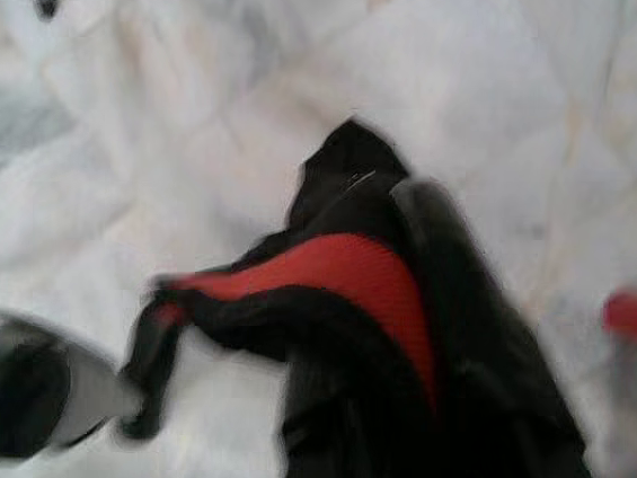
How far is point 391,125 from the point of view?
0.692 meters

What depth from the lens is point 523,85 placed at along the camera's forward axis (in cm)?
68.4

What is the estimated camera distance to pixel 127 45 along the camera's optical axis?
753mm

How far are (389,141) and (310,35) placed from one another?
0.218m

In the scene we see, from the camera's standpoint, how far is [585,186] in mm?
658

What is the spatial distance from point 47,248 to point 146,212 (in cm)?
16.7

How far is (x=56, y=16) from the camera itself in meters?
0.775

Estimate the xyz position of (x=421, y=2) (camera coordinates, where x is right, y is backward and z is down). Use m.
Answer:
(0.163, -0.716, -0.376)

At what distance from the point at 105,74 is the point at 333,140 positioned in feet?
1.304

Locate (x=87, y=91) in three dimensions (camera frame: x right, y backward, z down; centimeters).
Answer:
(-38.1, -74.9, -24.3)

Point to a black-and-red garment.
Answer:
[354,292]

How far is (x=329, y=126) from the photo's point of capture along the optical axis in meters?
0.701

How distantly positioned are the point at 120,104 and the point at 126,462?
55.2 cm

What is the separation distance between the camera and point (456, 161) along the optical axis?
0.677 m

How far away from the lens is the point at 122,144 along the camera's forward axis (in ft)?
2.395
